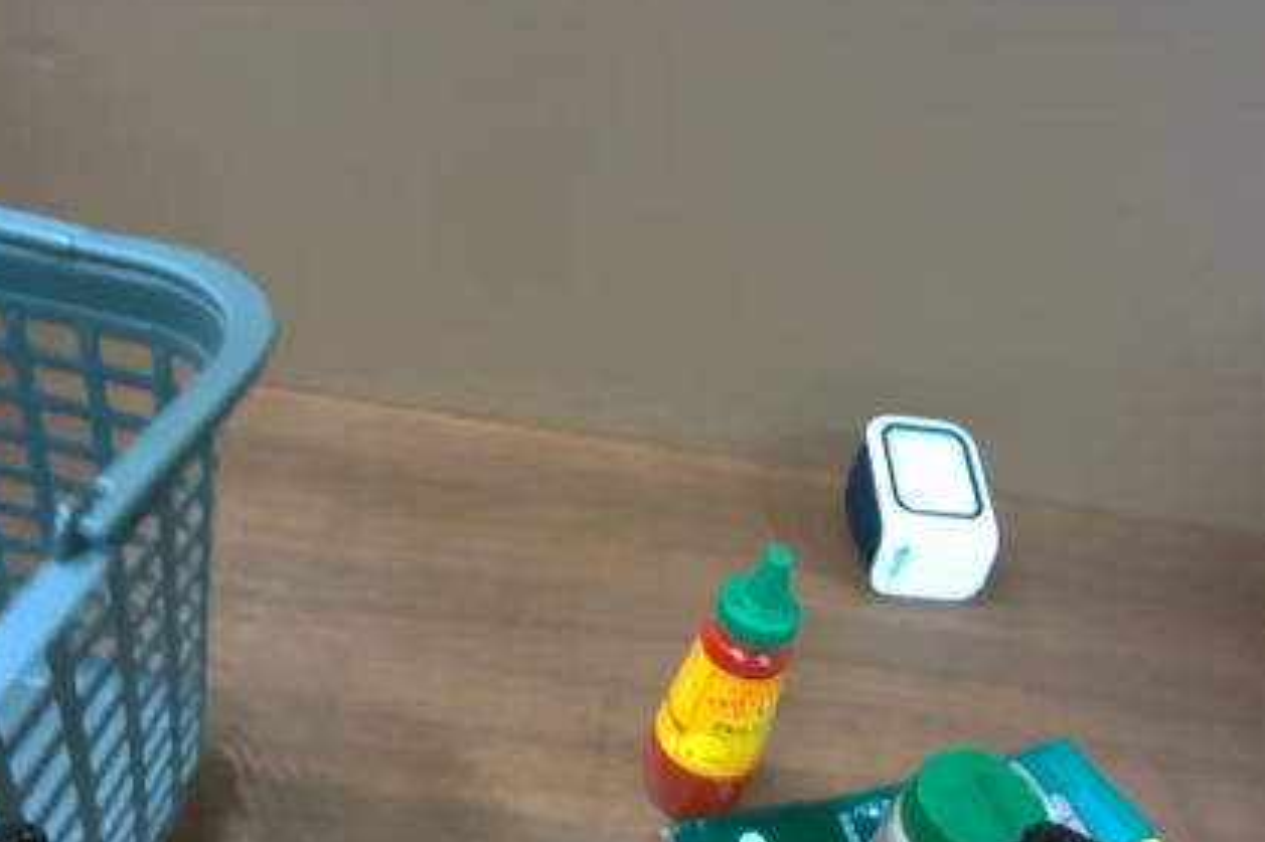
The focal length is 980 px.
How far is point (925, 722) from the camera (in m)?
0.641
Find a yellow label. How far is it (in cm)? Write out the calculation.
Pixel: (714, 716)
Endpoints: (669, 696), (766, 737)
Size in the image = √((766 − 669)² + (737 − 696)²) = 105 px
Physical size ≈ 5.5 cm
Distance from the camera = focal length × physical size / size in the image = 980 × 5.5 / 105 = 51.3 cm
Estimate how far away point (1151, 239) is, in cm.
70.4
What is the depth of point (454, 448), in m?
0.796
